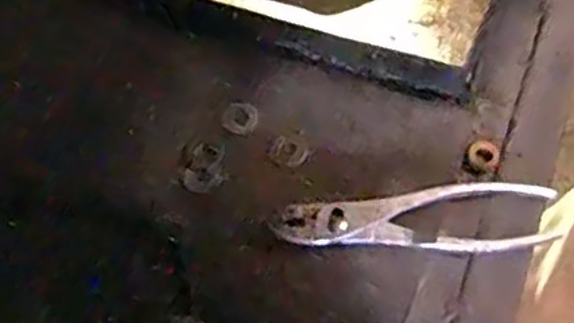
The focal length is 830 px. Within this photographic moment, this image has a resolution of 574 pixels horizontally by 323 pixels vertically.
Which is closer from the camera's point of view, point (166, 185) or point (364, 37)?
point (166, 185)

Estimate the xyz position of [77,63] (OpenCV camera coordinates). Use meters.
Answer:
(-0.149, -0.070, 0.595)

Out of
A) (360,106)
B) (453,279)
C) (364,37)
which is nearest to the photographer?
(453,279)

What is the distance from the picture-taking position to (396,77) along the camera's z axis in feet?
1.965

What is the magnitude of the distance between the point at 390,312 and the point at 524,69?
0.211 metres

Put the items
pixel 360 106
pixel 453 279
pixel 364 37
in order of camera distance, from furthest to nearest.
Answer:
pixel 364 37 → pixel 360 106 → pixel 453 279

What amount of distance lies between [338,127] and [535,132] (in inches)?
5.52

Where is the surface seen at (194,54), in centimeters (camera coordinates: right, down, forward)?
(-6.7, -7.9, 60.5)

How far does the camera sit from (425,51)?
102.5cm

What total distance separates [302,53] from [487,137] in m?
0.148

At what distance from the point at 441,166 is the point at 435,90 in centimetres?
5.9

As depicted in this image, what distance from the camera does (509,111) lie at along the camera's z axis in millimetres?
583

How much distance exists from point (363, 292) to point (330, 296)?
2.1 centimetres

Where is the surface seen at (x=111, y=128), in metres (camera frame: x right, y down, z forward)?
(-0.122, -0.023, 0.583)

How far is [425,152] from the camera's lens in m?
0.576

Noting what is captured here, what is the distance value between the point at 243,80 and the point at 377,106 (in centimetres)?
10.0

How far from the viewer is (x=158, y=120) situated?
1.923ft

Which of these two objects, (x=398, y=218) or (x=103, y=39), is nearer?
(x=398, y=218)

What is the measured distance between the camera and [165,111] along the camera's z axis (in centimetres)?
58.8

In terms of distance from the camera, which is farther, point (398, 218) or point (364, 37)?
point (364, 37)

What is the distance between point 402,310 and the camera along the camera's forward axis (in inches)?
20.76

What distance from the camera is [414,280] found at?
53.7 centimetres

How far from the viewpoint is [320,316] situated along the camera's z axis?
1.714 feet
